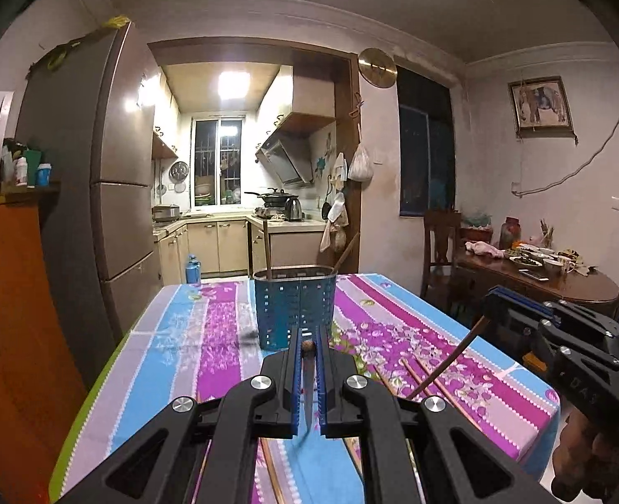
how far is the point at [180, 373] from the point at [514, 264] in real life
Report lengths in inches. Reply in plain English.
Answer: It comes to 57.3 in.
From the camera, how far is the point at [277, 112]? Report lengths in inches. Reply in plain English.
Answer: Roughly 83.3 in from the viewpoint.
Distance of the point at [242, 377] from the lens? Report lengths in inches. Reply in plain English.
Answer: Roughly 14.7 in.
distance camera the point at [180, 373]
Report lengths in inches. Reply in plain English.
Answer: 14.4 in or so.
